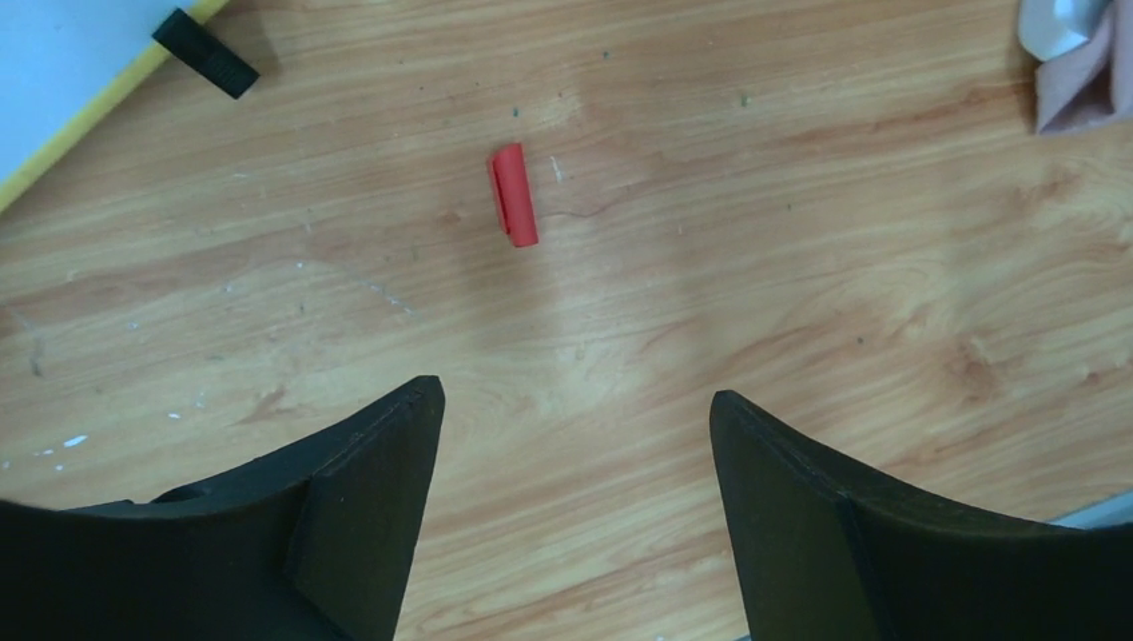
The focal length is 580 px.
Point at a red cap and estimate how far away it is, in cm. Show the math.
Position in the image: (513, 195)
Endpoints: (503, 146), (521, 246)
Span in pixels = √((521 - 503)² + (246 - 146)²) = 102 px
True span ≈ 4.1 cm
Depth = focal length · true span / span in pixels = 580 · 4.1 / 102 = 23.3 cm
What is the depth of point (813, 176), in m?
0.273
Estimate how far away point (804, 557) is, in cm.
8.6
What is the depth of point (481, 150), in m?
0.241
